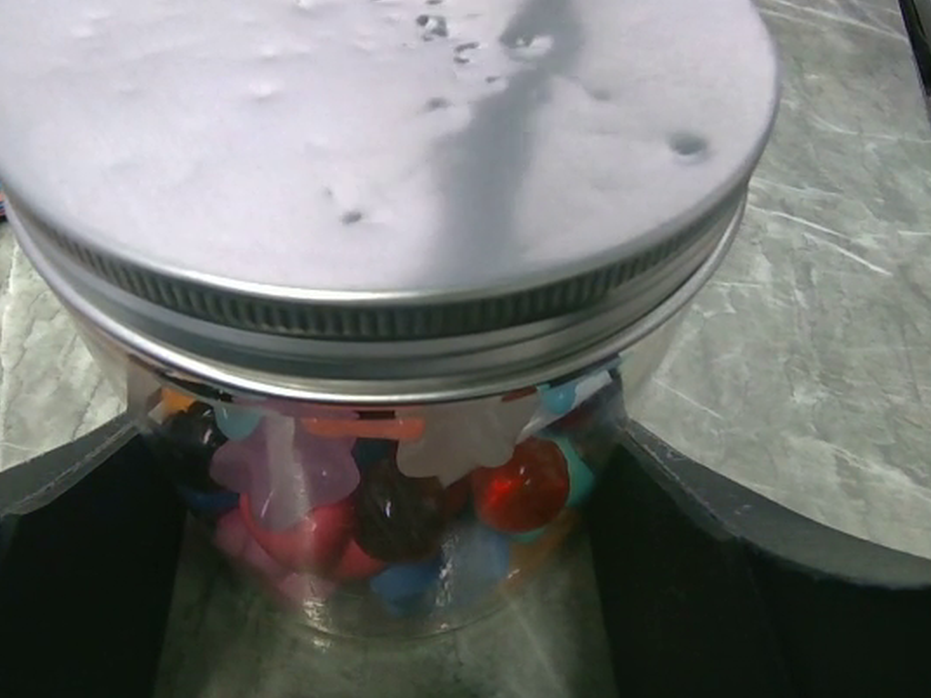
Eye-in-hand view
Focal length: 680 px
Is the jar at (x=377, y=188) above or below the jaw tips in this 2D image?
above

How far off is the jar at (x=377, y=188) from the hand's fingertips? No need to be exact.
4 in

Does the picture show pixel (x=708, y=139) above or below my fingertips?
above

